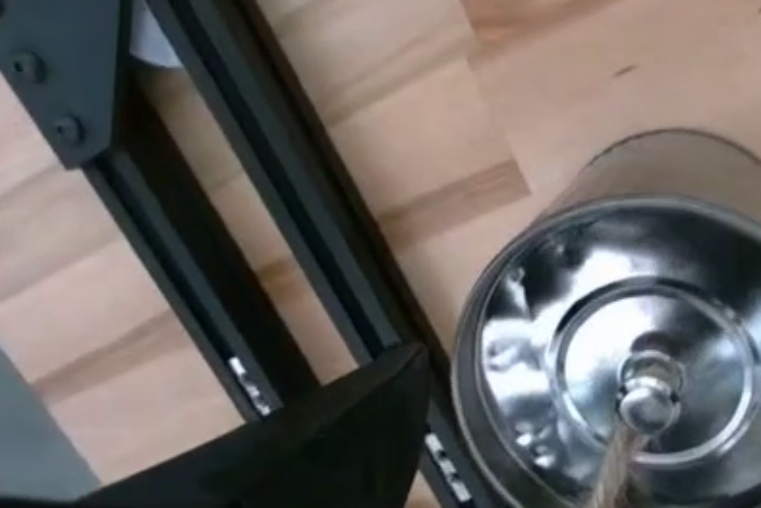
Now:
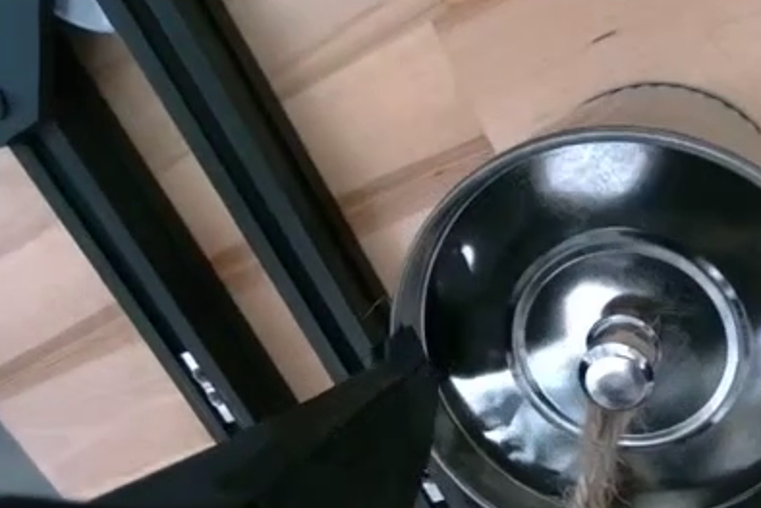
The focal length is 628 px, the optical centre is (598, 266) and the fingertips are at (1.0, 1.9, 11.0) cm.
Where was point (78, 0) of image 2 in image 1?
[150, 39]
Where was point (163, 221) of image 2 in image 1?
[213, 234]
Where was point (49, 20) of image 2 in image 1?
[124, 60]
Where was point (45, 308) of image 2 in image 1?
[105, 314]
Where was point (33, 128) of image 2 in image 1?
[105, 154]
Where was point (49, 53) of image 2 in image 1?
[122, 89]
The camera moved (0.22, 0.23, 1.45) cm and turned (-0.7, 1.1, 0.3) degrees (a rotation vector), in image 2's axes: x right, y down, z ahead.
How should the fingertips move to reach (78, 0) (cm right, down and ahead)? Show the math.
Match in image 1: (150, 39)
Lens distortion: small
With the camera's turn undone = (150, 39) rotated by (0.7, -1.1, -0.3) degrees = (128, 29)
Parallax in x = 128 − 78 = 50 px
Pixels from centre = 128 − 598 = -470 px
Depth = (focal length × move right − pixels from centre × move ahead) / parallax = (628 × 0.22 − (-470) × 1.45) / 50 = (138.16 − (-681.5)) / 50 = 819.66 / 50 = 16.4 cm
Right of the camera ≈ -13.8 cm
Down from the camera ≈ -7.0 cm
Offset = (right, down, depth) − fingertips = (-13.8, -7.0, 16.4) − (1.0, 1.9, 11.0) = (-14.8, -8.9, 5.4) cm
Between the fingers? no
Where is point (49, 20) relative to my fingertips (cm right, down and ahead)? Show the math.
Match in image 1: (124, 60)
Lens distortion: small
With the camera's turn undone = (124, 60) rotated by (0.7, -1.1, -0.3) degrees = (102, 51)
Parallax in x = 102 − 49 = 53 px
Pixels from centre = 102 − 598 = -496 px
Depth = (focal length × move right − pixels from centre × move ahead) / parallax = (628 × 0.22 − (-496) × 1.45) / 53 = (138.16 − (-719.2)) / 53 = 857.36 / 53 = 16.2 cm
Right of the camera ≈ -14.4 cm
Down from the camera ≈ -6.5 cm
Offset = (right, down, depth) − fingertips = (-14.4, -6.5, 16.2) − (1.0, 1.9, 11.0) = (-15.4, -8.4, 5.2) cm
Between the fingers? no
